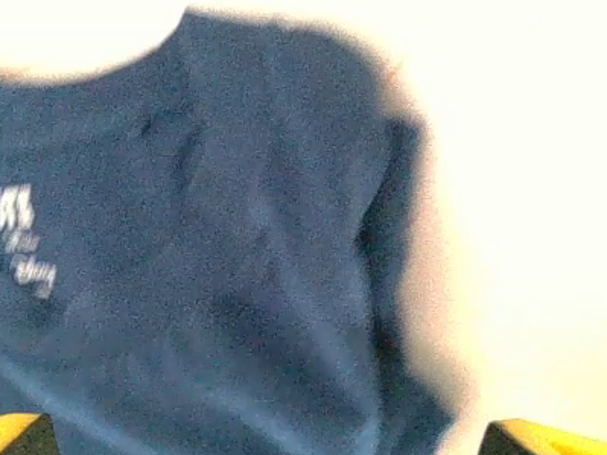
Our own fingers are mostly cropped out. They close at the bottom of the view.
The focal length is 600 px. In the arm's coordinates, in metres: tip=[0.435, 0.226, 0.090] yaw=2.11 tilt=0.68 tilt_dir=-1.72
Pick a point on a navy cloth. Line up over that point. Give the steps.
Navy cloth: at (148, 253)
Going straight down, the gripper lands at: (414, 349)
Gap right in the image ≈ -0.076 m
Gap up in the image ≈ 0.022 m
Image right, in the arm's axes = (cos(yaw), sin(yaw)) = (cos(2.11), sin(2.11)) = (-0.513, 0.858)
Image up, in the arm's axes = (-sin(yaw), cos(yaw)) = (-0.858, -0.513)
Move = gap right · image right + gap up · image up = -0.076 · (-0.513, 0.858) + 0.022 · (-0.858, -0.513) = (0.020, -0.076) m
New position = tip + move = (0.435, 0.226) + (0.020, -0.076) = (0.455, 0.150) m
Length of the move = √(0.020² + (-0.076)²) = 0.079 m
Lined up before moving (within 0.02 m)? 0.079 ≥ 0.02, so no
